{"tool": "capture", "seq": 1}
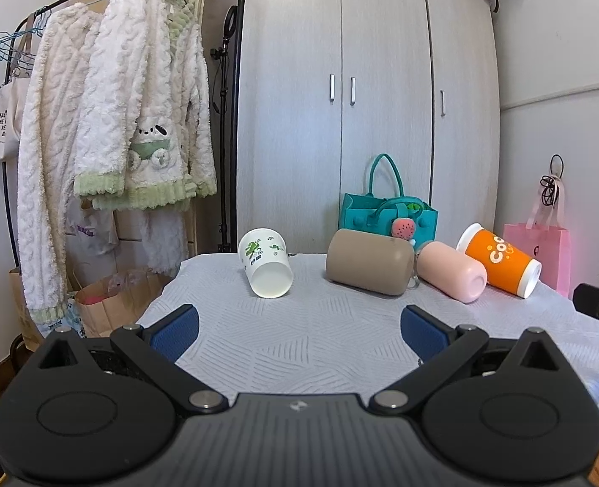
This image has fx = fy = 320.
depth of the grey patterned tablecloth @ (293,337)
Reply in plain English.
Roughly 29.8 centimeters.
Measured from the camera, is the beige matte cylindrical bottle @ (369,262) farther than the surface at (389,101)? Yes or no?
no
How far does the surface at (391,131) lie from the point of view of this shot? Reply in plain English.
That's 101.0 centimeters.
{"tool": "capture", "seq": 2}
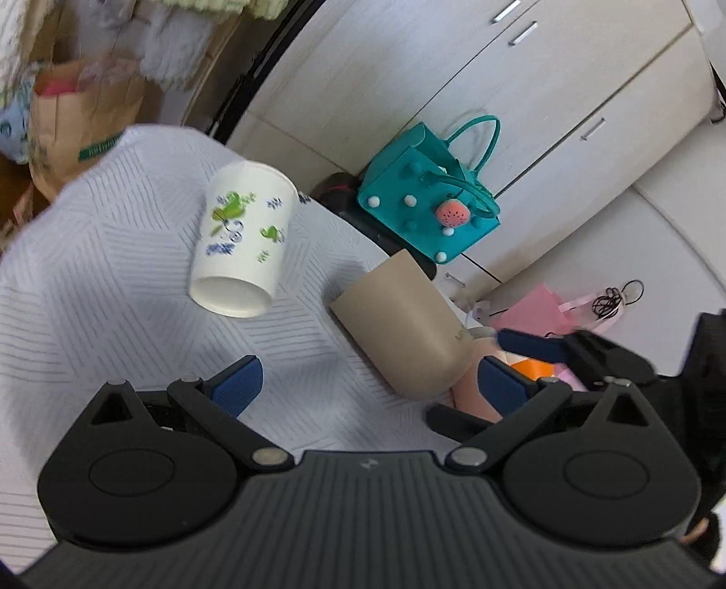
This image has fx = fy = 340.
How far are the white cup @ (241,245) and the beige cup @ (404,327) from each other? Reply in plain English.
I'd say 12.4 centimeters.
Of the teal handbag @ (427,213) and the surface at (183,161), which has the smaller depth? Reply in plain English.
The nearer one is the surface at (183,161).
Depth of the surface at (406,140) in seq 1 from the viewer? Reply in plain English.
It's 102.4 centimeters away.
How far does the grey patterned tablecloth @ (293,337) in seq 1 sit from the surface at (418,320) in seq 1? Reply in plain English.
It's about 19.5 centimeters.
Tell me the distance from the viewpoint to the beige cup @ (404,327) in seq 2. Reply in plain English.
About 23.6 centimeters from the camera.
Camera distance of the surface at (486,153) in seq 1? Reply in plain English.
Around 107.2 centimeters.
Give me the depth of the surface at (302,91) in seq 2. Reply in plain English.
Approximately 70.1 centimeters.
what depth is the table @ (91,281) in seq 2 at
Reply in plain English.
Maybe 14.7 centimeters.
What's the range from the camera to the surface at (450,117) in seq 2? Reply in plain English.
I'd estimate 75.4 centimeters.
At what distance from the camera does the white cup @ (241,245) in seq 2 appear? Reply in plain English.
17.6 centimeters or so.
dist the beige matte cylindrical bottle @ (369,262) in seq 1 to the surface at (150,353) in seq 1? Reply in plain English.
They're about 33.9 centimeters apart.
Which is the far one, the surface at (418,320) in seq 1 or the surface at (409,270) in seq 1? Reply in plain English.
The surface at (409,270) in seq 1 is further.
